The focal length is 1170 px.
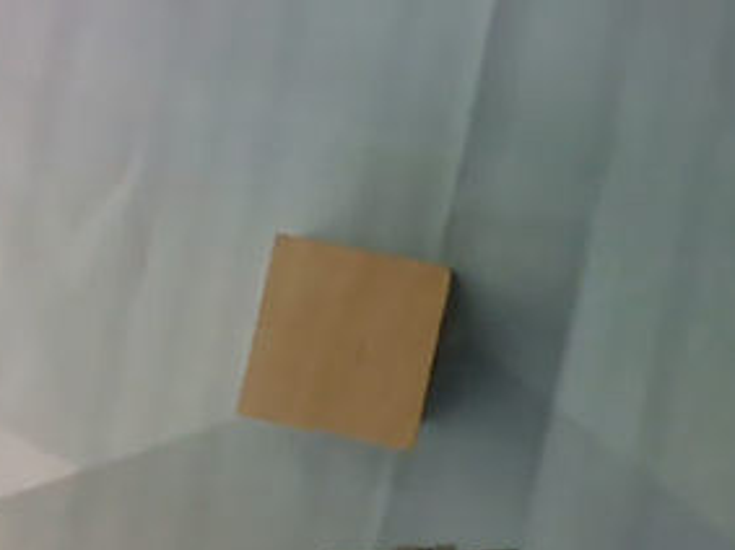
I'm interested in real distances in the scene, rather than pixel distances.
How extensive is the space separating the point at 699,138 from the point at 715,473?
4.78 inches

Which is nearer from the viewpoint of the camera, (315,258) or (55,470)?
(315,258)

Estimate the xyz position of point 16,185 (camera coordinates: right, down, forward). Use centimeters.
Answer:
(-12.3, -3.2, 42.1)

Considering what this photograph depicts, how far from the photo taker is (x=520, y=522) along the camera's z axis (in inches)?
16.52

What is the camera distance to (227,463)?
42.1cm

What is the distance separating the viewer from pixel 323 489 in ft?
1.38

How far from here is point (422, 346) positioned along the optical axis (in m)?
0.36

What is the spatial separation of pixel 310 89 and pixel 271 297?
92mm

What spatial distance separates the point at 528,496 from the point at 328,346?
0.350 ft

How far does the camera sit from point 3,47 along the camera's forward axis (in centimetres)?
42.0

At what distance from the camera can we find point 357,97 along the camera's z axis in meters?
0.42

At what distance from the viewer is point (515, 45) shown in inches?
16.45

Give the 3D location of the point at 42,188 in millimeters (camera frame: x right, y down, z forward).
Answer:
(-114, -31, 421)

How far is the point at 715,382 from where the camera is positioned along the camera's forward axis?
0.42 metres

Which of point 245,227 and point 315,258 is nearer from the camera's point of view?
point 315,258

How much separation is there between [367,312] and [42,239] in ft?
0.43

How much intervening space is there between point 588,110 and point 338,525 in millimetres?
173

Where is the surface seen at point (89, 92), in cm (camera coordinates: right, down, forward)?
(-9.8, -6.5, 42.0)

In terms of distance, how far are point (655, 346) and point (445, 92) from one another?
11.9 centimetres

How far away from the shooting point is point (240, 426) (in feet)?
1.38

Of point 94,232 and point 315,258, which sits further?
point 94,232
